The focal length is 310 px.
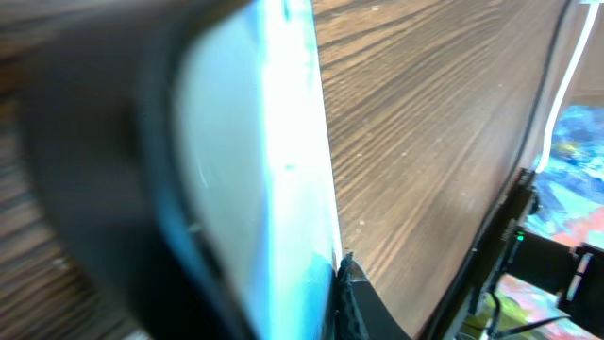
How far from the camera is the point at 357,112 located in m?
0.119

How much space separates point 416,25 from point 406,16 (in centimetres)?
1.0

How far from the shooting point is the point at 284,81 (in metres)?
0.082

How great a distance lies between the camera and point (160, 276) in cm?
6.9

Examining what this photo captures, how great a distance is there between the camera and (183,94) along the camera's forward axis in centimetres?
6.1

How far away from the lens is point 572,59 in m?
0.488

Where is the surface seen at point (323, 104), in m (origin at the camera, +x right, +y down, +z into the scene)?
(0.007, -0.022, 0.103)

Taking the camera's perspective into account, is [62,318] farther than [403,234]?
No

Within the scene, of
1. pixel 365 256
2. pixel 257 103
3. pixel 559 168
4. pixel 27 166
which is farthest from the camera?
pixel 559 168

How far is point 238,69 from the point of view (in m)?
0.070

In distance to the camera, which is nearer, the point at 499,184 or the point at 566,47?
the point at 499,184

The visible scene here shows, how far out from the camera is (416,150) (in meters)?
0.170

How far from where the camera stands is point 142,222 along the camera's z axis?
0.201ft

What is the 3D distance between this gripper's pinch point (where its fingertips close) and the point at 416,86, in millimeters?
107

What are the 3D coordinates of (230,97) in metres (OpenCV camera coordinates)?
(-0.016, -0.016, 0.069)

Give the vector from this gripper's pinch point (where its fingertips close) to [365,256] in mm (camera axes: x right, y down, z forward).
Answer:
(35, 12, 70)

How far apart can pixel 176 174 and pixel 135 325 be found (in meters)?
0.041

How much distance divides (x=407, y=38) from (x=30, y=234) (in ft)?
0.450

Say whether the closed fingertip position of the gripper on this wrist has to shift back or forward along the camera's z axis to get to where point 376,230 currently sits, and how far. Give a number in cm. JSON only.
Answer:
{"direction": "forward", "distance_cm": 6.9}

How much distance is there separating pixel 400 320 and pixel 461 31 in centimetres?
16.4

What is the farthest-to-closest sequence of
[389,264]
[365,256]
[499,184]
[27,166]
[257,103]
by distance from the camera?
[499,184]
[389,264]
[365,256]
[257,103]
[27,166]

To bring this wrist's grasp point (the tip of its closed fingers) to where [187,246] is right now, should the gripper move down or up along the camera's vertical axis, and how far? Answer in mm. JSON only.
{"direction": "up", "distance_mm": 17}

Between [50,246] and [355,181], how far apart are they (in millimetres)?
104

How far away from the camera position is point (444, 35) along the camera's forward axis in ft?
0.499

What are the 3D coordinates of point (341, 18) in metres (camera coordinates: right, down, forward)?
(0.012, -0.049, 0.098)

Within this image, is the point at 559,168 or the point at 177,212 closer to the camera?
the point at 177,212

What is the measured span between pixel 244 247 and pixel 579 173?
110.3 cm
